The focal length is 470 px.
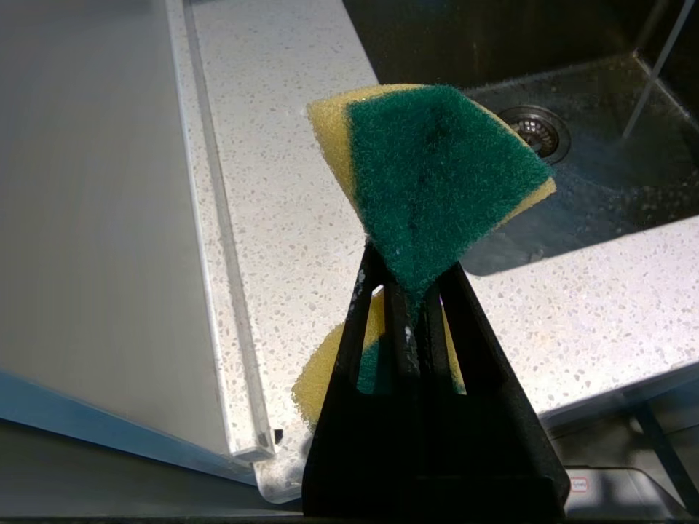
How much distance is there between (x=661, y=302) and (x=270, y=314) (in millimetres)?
261

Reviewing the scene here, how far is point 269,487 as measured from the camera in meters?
0.27

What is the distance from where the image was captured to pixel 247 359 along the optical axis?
29.4 centimetres

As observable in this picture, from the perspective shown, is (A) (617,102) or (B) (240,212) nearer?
(B) (240,212)

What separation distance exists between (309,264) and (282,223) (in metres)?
0.04

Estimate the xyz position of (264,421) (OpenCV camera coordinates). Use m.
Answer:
(-0.051, 0.096, 0.283)

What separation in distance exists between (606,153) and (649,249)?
0.38 meters

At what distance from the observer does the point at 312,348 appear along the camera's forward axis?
31.0 cm

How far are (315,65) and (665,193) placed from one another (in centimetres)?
48.6

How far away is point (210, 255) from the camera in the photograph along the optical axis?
1.028 ft

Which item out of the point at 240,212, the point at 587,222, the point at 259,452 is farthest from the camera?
the point at 587,222

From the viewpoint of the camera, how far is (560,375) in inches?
11.11

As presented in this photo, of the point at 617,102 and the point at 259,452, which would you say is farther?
the point at 617,102

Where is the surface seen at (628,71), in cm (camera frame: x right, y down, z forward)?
(42.9, -29.4, 71.4)

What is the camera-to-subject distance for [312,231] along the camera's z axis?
0.36 m

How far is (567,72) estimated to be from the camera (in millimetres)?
714

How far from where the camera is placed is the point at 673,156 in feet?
2.09
